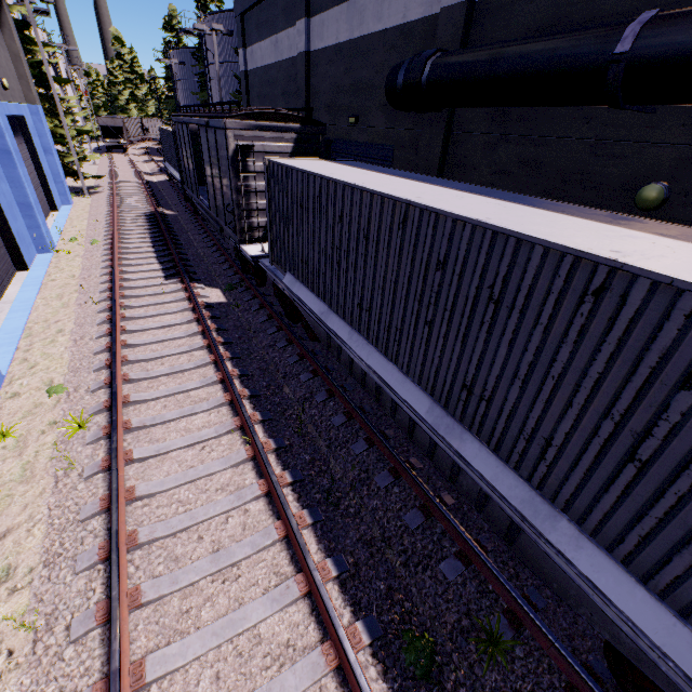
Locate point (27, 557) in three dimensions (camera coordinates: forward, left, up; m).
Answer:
(4.51, 4.15, -2.75)

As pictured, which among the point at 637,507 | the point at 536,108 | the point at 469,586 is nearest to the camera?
the point at 637,507

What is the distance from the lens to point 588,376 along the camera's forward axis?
9.68 feet

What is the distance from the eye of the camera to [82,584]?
4.21 metres

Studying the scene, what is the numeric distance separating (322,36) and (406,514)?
16.8 m

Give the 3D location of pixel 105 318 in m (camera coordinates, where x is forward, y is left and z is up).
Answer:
(9.38, 6.52, 0.75)

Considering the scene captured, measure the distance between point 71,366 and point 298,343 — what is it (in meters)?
5.17

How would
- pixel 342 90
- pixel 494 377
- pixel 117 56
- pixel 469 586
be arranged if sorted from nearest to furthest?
1. pixel 494 377
2. pixel 469 586
3. pixel 342 90
4. pixel 117 56

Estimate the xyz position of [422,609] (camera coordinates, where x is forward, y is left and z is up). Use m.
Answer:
(4.27, -0.94, -3.25)

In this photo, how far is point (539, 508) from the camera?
357 centimetres

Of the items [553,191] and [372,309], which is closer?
[372,309]

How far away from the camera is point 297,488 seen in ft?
18.0

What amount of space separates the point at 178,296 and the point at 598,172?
11.0 metres

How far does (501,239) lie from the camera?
3.42 metres

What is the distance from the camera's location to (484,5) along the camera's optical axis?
775 cm

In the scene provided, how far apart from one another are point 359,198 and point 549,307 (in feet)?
11.0

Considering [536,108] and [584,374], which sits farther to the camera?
[536,108]

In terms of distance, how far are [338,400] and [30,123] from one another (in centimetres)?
2336

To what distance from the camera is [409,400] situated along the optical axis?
5.05m

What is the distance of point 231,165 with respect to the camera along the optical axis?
988 cm

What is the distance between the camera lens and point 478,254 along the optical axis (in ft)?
12.0

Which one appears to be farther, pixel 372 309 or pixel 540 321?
pixel 372 309

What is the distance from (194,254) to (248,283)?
4.47m
